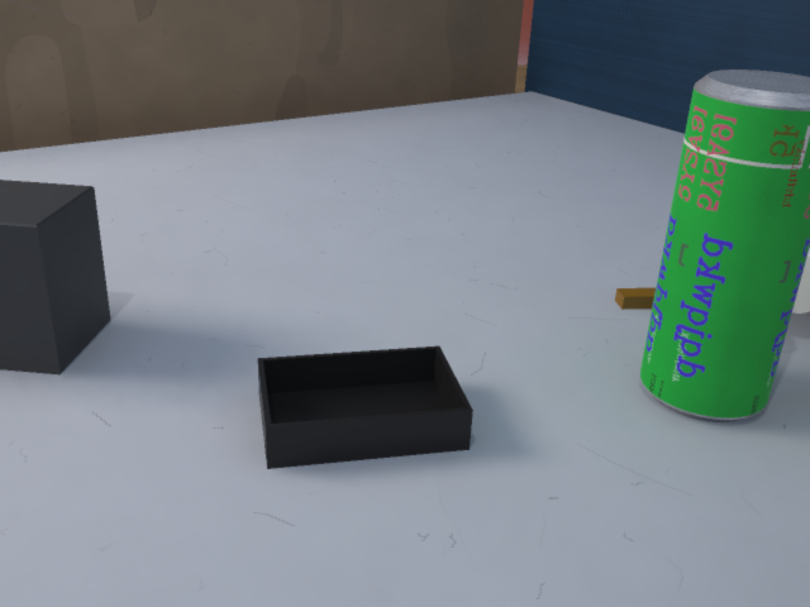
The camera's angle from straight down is 64°.
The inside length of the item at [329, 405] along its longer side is 3 in.
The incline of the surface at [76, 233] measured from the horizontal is 90°.
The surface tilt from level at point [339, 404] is 0°.
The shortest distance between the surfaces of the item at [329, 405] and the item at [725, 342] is 3 in.
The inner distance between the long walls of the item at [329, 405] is 2 in.
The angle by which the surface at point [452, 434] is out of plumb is 0°.
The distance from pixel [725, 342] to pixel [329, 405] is 6 in.
